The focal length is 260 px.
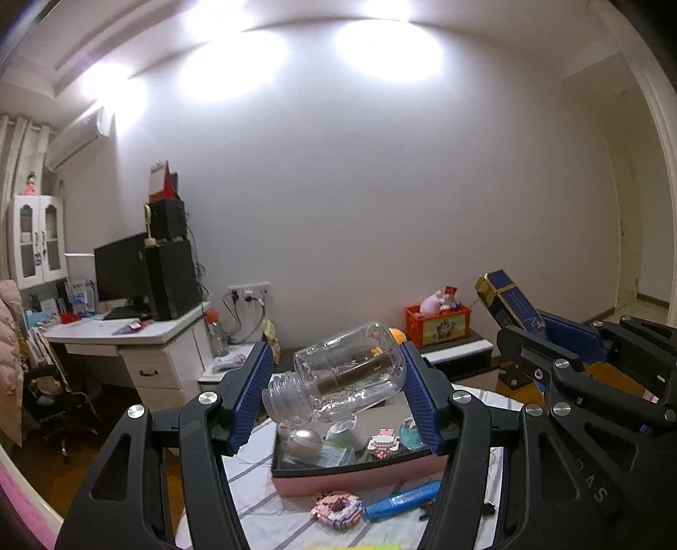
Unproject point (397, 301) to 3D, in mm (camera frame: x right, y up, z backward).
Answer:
(362, -127, -1423)

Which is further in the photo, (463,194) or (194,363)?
(463,194)

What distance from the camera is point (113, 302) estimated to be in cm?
129.4

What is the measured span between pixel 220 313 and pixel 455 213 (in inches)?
57.82

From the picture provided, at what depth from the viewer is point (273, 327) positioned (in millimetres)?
1345

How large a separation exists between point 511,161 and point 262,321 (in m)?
1.896

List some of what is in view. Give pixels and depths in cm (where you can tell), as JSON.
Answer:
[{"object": "pink tray", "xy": [360, 476], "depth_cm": 24.2}, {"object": "pink brick ring", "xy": [337, 510]}, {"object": "silver ball", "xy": [304, 442], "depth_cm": 27.1}, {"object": "clear plastic bottle", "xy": [339, 377]}, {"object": "striped cloth", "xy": [262, 508]}, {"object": "blue bar", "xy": [402, 499]}]

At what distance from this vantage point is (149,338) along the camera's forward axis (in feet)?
2.760

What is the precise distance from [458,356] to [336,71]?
169.9cm

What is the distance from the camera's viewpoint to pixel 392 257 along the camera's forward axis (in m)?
1.385

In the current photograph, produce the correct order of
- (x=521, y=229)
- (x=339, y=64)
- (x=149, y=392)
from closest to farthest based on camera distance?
(x=149, y=392), (x=339, y=64), (x=521, y=229)

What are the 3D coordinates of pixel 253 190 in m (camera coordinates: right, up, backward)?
(-0.418, 0.469, -1.290)

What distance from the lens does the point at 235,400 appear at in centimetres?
7.5

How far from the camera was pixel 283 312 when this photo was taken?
1402 millimetres

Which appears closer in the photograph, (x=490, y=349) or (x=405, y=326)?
(x=490, y=349)

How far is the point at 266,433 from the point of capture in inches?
14.72

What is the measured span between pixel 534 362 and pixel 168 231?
131.1 cm

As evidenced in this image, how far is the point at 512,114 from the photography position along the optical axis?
1.261m
